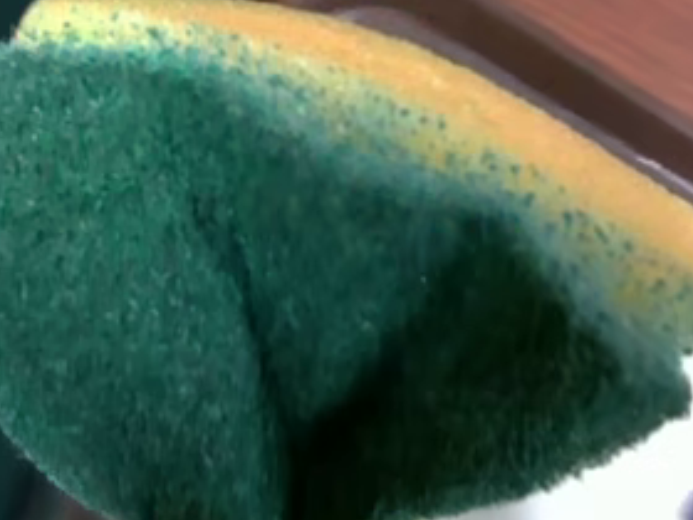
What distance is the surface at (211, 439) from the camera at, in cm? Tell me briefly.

The z-distance from the camera to the surface at (211, 439) is 6.7 cm.

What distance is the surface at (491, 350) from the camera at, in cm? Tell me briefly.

The z-distance from the camera to the surface at (491, 350) is 6.3 cm.

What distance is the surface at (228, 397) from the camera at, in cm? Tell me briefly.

The z-distance from the camera to the surface at (228, 397) is 6.7 cm.

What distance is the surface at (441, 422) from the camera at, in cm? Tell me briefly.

The z-distance from the camera to the surface at (441, 422) is 6.5 cm.

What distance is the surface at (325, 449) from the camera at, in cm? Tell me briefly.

The z-distance from the camera to the surface at (325, 449) is 7.0 cm.

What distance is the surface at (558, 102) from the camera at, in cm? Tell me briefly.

The z-distance from the camera to the surface at (558, 102) is 29.5 cm.

